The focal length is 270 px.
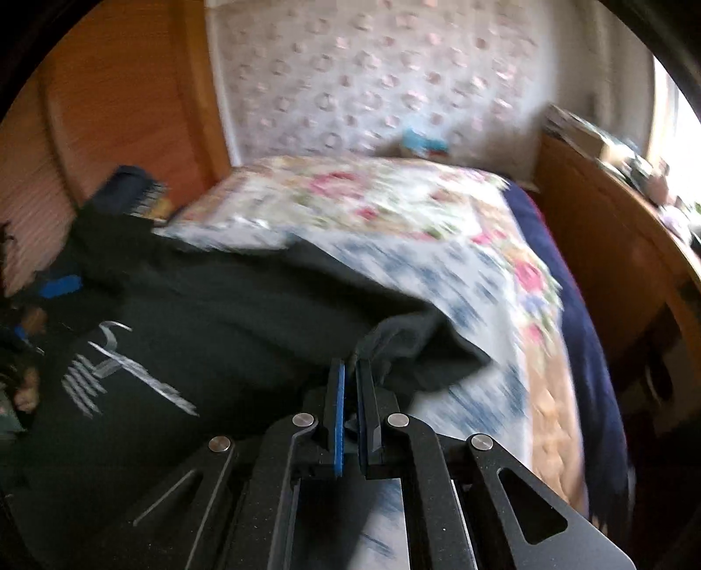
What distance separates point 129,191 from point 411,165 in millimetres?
1145

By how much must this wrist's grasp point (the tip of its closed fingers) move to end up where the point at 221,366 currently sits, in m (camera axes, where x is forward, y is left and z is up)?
(0.043, 0.086, -0.006)

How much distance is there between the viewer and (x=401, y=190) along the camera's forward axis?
960 mm

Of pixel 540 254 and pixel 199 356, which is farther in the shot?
pixel 540 254

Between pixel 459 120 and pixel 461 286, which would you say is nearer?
pixel 461 286

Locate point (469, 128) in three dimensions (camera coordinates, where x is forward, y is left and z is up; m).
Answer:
(1.418, -0.787, 1.132)

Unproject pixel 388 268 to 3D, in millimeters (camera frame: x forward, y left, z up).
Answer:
(277, -41, 36)

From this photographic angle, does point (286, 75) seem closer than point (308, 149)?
Yes

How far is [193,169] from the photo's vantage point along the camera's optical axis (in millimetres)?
1026

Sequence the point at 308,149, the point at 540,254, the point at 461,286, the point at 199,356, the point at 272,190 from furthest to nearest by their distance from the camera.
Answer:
the point at 308,149 > the point at 272,190 > the point at 540,254 > the point at 461,286 > the point at 199,356

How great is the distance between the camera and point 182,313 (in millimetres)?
197

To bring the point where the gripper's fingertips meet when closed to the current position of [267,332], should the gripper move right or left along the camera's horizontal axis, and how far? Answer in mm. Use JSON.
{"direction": "left", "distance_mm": 56}

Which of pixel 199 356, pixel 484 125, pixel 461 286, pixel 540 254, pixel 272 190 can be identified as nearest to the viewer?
pixel 199 356

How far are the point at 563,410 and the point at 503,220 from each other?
66.5 cm

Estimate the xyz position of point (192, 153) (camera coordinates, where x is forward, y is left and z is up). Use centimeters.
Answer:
(99.0, 70.5, 68.5)

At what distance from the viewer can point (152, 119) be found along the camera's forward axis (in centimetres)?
70.3

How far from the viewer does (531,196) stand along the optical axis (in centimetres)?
145.6

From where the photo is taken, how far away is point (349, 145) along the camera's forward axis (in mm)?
1722

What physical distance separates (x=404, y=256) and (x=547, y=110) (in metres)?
1.93

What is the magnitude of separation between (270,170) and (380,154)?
907 mm

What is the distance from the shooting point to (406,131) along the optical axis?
1.56 metres

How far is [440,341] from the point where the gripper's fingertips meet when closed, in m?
0.09

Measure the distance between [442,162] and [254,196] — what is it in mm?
1112

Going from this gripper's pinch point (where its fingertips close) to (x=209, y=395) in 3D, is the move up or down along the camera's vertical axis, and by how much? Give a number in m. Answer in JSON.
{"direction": "down", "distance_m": 0.025}

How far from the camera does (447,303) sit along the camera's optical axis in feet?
0.80

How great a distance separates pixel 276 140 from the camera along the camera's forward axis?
1.78 metres

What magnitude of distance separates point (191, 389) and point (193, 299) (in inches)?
3.06
